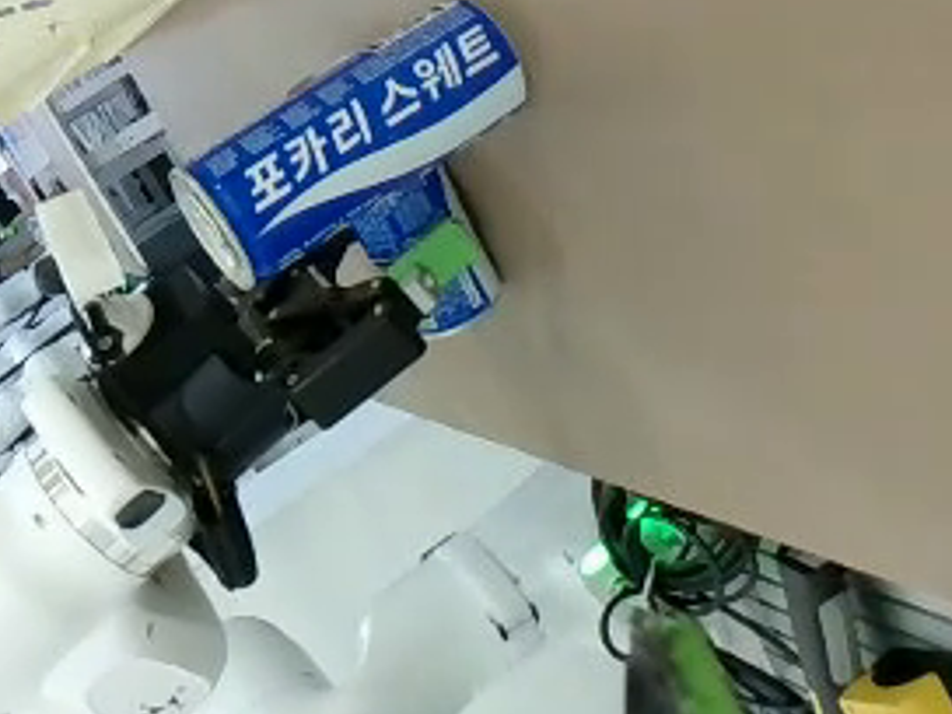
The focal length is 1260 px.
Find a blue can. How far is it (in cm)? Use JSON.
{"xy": [278, 187], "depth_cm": 44.7}
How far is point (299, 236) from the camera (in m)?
0.455
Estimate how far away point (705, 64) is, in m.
0.371
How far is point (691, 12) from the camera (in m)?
0.363
